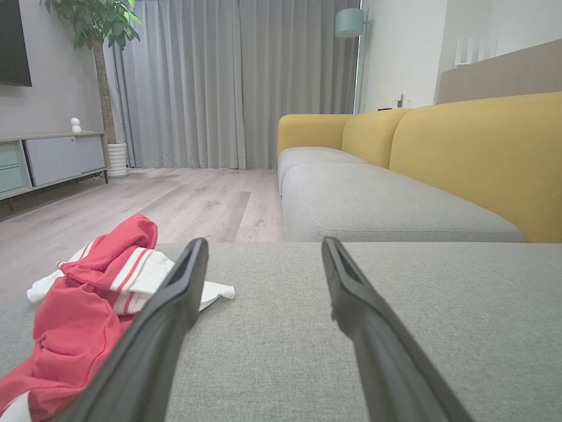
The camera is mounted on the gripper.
- How far away does the point at (70, 77) sit from the point where this was shot? Answer in a sentence.
- The distance between the lens and the point at (70, 77) is 265 centimetres.
- Work out whether the point at (387, 277) or the point at (65, 115) is the more distant one. Answer in a sentence.
- Comparing how far the point at (387, 277) and the point at (65, 115) are from the camera, the farther is the point at (65, 115).
- Say the depth of the point at (444, 220). Answer in a sentence.
- Along the camera's viewing axis, the point at (444, 220) is 74 centimetres out.
- is the camera less than 600 centimetres away from the point at (246, 155)
- yep
